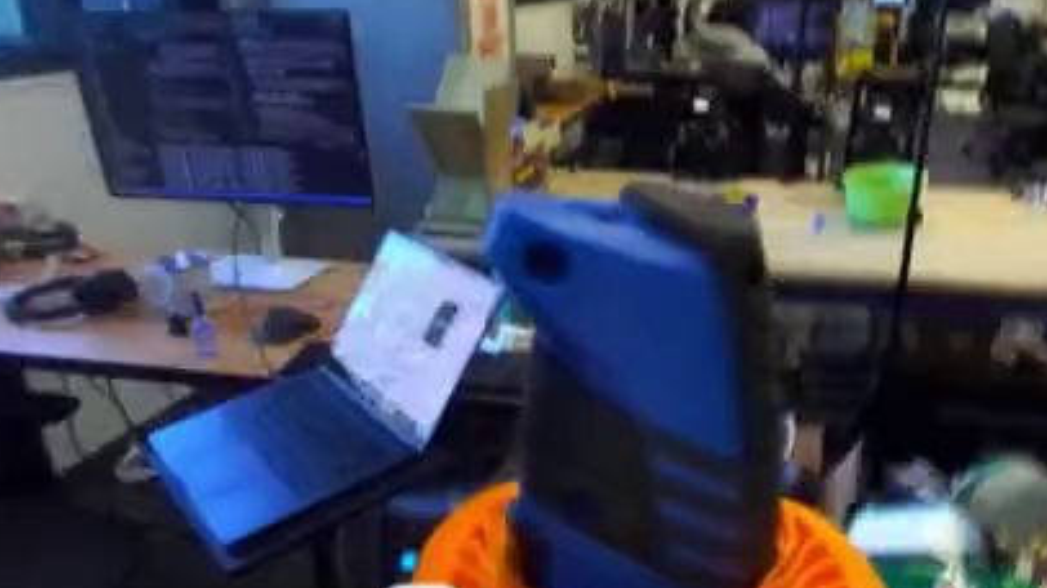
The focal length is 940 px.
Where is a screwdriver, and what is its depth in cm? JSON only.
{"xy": [645, 426], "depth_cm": 15.9}
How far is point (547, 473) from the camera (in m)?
0.167
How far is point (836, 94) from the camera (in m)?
5.374
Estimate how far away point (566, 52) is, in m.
5.488
